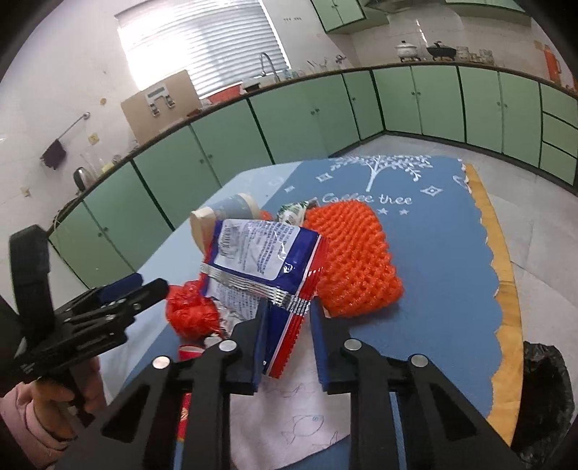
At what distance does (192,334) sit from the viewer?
0.563ft

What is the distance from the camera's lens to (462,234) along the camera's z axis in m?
0.183

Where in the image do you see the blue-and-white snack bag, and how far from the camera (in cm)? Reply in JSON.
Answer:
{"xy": [260, 257], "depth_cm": 13.1}

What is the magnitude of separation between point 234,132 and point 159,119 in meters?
0.578

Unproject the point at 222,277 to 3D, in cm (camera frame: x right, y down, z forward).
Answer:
(-4.7, 2.2, 15.1)

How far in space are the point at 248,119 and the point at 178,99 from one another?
561 mm

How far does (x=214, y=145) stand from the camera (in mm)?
1294

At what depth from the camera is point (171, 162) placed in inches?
47.07

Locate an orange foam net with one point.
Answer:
[358,260]

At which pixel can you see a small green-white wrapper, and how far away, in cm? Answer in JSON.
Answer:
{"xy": [292, 211], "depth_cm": 24.3}

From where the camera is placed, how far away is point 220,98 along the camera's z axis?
1218 millimetres

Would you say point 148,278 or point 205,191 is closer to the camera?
point 148,278

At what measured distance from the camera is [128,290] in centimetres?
19.5

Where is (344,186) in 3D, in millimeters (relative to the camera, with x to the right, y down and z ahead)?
(85, -92, 326)

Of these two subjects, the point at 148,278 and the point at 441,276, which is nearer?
the point at 441,276

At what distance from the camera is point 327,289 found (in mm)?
154

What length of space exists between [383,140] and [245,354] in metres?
2.301

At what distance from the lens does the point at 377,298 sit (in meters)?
0.141

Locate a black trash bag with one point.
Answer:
[541,397]

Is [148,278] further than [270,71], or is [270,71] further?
[270,71]

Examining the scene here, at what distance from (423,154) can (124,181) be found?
2.172 m
